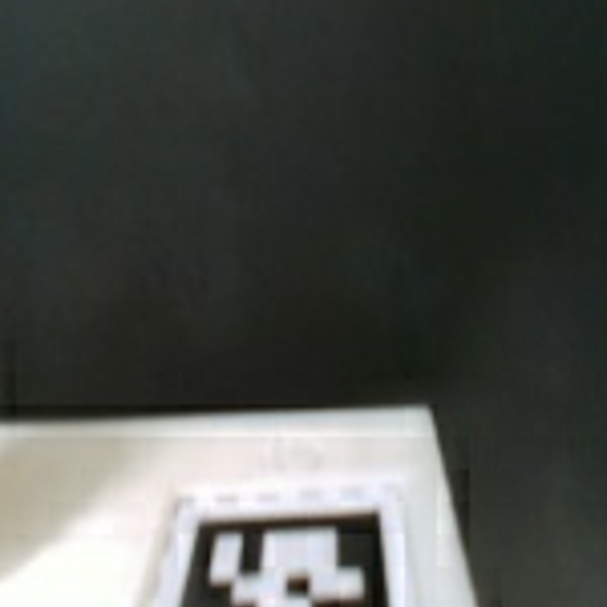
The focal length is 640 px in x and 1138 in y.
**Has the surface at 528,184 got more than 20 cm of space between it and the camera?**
No

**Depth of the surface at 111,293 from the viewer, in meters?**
0.108 m or so.

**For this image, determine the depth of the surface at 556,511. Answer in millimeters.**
Looks like 109 mm.

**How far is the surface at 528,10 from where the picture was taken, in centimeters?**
I'd say 9.8 cm.

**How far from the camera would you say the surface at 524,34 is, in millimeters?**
Maybe 99 mm.

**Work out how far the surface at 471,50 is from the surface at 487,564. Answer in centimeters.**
Approximately 5.0 cm.

